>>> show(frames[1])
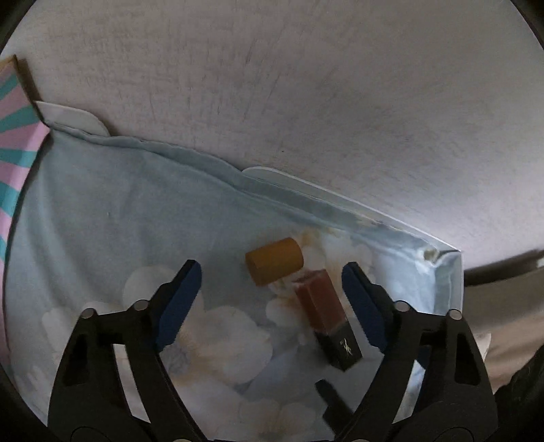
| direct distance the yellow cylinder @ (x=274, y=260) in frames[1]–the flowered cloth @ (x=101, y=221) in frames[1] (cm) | 11.8 |
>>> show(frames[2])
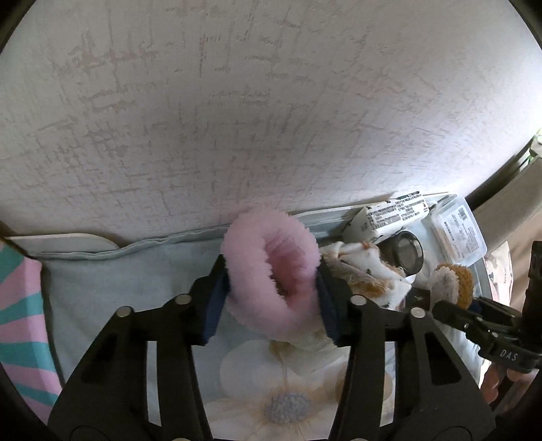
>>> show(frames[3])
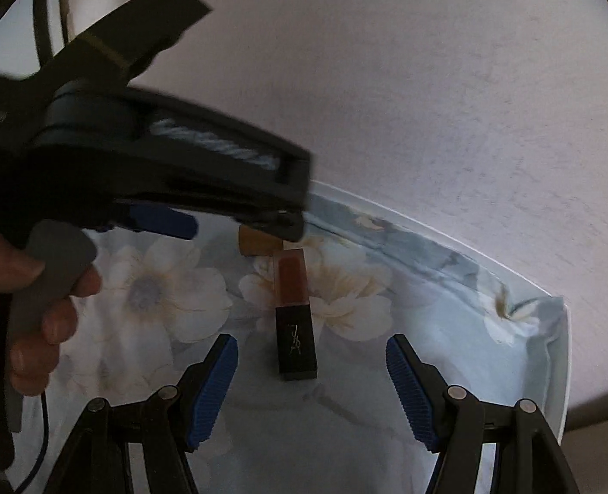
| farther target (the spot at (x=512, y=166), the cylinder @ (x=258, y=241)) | cylinder @ (x=258, y=241) |
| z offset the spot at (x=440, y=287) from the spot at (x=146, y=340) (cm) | 2.4 |
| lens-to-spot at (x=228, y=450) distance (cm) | 11.1 |
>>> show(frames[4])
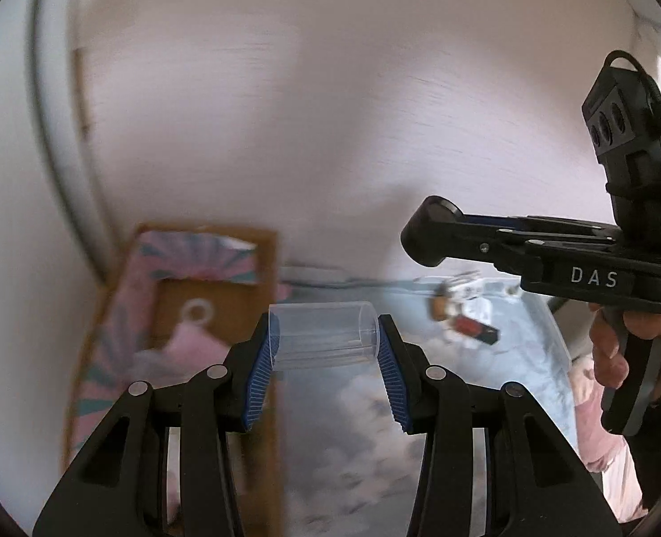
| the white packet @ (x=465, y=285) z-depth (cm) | 38.9 |
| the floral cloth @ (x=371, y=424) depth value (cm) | 27.8 |
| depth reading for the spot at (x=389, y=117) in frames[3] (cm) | 13.1 |
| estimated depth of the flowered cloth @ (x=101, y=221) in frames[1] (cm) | 10.5 |
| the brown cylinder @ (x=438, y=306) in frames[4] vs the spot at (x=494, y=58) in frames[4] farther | brown cylinder @ (x=438, y=306) in frames[4] |
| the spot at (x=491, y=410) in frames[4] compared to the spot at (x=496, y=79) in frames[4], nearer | spot at (x=491, y=410) in frames[4] |
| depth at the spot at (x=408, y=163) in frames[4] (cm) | 23.9 |
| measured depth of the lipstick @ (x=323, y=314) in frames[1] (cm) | 11.6 |
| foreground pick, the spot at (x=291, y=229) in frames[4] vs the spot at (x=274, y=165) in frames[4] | spot at (x=274, y=165) in frames[4] |
